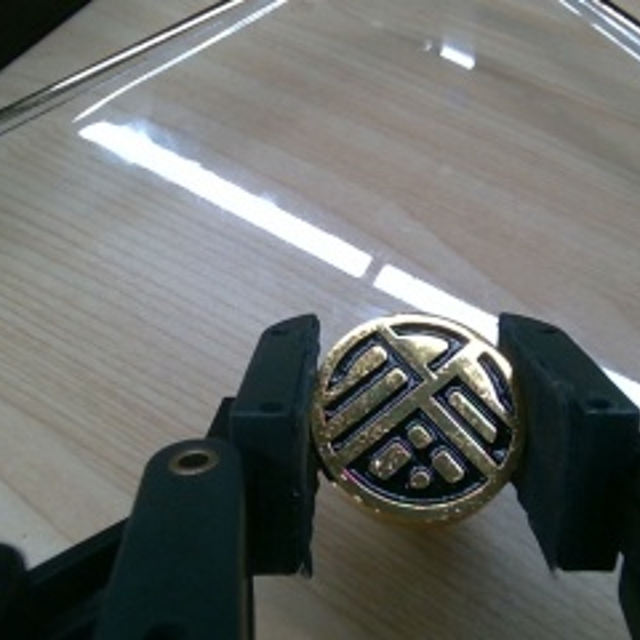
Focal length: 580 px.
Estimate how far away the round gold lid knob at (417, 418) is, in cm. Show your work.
Physical span ≈ 3.1 cm
Opposite edges: (417, 316), (417, 524)
Span in the image = 524 - 316 = 208 px
Distance from the camera = focal length × physical span / span in the image = 580 × 3.1 / 208 = 8.6 cm
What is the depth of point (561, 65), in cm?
19.3
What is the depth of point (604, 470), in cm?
7.2
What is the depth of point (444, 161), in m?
0.17
